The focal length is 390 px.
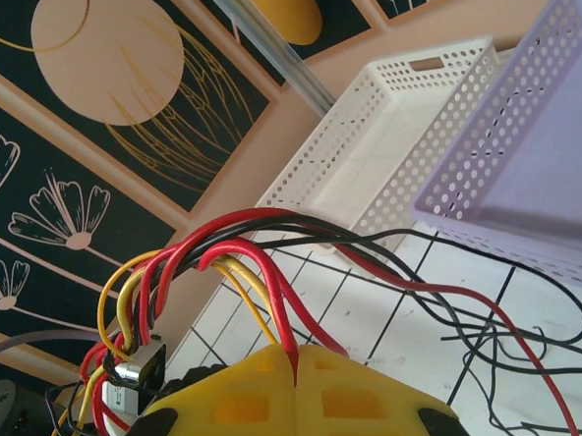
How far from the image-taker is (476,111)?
0.404m

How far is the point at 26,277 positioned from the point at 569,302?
0.759 metres

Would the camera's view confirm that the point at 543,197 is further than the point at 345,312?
No

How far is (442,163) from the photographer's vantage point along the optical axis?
0.395 m

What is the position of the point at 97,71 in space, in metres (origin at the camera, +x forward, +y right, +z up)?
(0.688, -0.344, 0.262)

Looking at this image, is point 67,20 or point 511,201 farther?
point 67,20

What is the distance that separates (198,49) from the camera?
0.779 meters

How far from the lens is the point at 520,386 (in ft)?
0.992

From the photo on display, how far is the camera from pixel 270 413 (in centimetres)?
6.3

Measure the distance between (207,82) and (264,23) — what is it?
0.579ft

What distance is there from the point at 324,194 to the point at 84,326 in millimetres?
502

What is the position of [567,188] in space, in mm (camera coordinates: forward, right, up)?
(371, 265, 29)

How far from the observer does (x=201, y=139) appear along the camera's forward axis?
0.795 m

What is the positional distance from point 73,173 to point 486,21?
702 millimetres

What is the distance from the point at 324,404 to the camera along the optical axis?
6.8cm

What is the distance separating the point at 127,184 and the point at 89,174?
65 mm

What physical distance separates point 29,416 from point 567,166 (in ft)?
1.684

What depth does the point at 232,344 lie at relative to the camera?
607mm

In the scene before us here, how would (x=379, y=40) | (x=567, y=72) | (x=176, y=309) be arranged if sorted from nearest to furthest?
(x=567, y=72)
(x=379, y=40)
(x=176, y=309)

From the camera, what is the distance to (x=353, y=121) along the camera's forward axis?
689 mm

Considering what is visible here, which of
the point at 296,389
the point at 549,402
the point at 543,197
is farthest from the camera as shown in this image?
the point at 543,197

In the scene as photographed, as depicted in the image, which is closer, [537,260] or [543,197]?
[537,260]

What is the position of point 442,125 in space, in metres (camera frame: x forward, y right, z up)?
(0.463, 0.180, 0.110)
